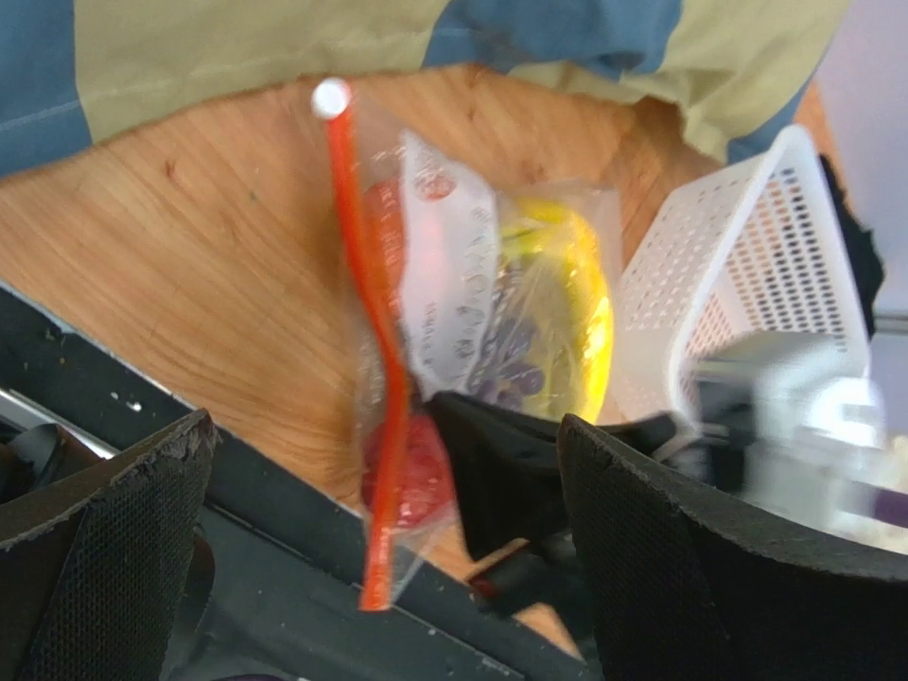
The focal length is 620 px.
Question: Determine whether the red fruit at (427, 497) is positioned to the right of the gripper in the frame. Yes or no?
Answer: yes

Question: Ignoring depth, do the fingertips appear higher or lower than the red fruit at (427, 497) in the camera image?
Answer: higher

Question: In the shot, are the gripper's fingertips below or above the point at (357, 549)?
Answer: above

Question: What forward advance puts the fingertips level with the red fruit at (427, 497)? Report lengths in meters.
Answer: 0.063 metres

